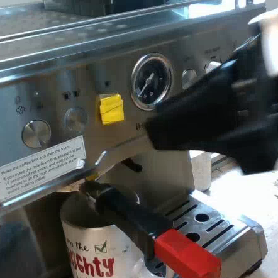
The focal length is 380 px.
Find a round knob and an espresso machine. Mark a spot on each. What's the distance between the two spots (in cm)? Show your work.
Round knob: at (36, 133), depth ~ 25.0 cm
Espresso machine: at (39, 82), depth ~ 24.0 cm
Offset across the image ~ 3.2 cm
Depth offset = 25.0 - 24.0 = 1.0 cm
Distance = sqrt(offset across the image**2 + depth offset**2) = sqrt(3.2**2 + 1.0**2) = 3.4 cm
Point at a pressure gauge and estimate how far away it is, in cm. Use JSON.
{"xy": [151, 80], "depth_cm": 30.5}
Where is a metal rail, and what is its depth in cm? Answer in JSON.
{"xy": [52, 30], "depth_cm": 24.9}
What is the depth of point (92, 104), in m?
0.27
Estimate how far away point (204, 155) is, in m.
0.63
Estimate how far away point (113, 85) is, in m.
0.28
